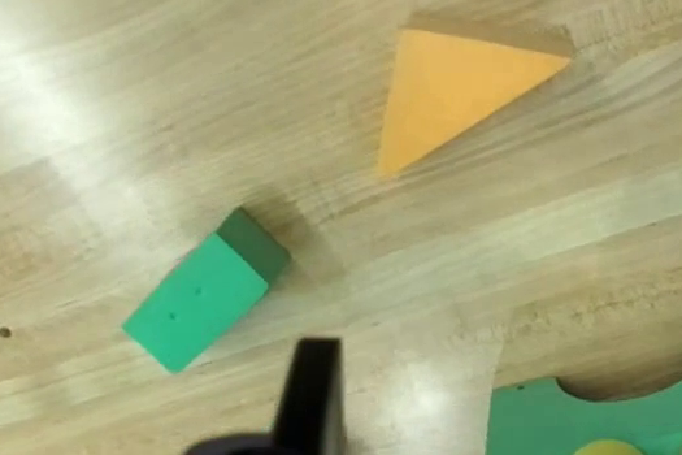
> Compared to 7 centimetres, is the small green arch at (199,302) wider? Yes or no?
no
> In this picture, how far from the camera is the orange wedge at (450,91)? Report lengths in centimeters. Tell me briefly.
Depth: 40.2 centimetres.
> Depth to the small green arch at (199,302), please. Report lengths in centimeters. Tell me briefly.
Roughly 45.8 centimetres.
> What is the true length of the small green arch at (199,302), not its size in pixels? Report lengths in centimeters. Tell me briefly.
around 8.3 centimetres
